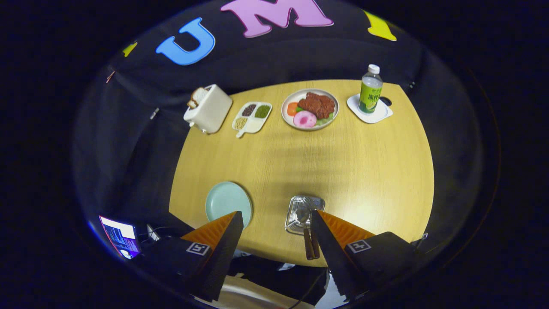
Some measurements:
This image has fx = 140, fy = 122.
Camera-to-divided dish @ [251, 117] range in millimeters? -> about 538 millimetres
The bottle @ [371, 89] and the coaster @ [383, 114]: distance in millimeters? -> about 139 millimetres
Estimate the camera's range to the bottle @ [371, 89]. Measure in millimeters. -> about 257 millimetres
